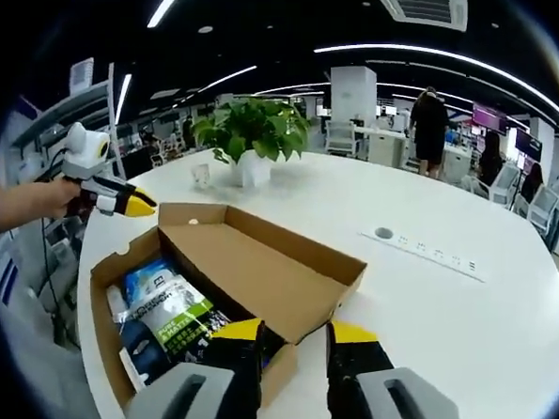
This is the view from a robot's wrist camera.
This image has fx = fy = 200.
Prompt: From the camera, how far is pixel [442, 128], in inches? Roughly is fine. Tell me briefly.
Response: Pixel [442, 128] appears at a camera distance of 67 in.

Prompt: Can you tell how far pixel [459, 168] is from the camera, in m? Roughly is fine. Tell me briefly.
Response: The z-distance from the camera to pixel [459, 168] is 1.85 m.

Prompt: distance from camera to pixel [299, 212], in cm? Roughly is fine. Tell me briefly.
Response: Looking through the camera, pixel [299, 212] is about 48 cm away.

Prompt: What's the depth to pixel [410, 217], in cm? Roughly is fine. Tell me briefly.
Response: Looking through the camera, pixel [410, 217] is about 42 cm away.

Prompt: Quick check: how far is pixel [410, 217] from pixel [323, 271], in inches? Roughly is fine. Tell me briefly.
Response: The 3D distance between pixel [410, 217] and pixel [323, 271] comes to 12 in.

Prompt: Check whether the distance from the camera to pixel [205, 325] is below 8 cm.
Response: no

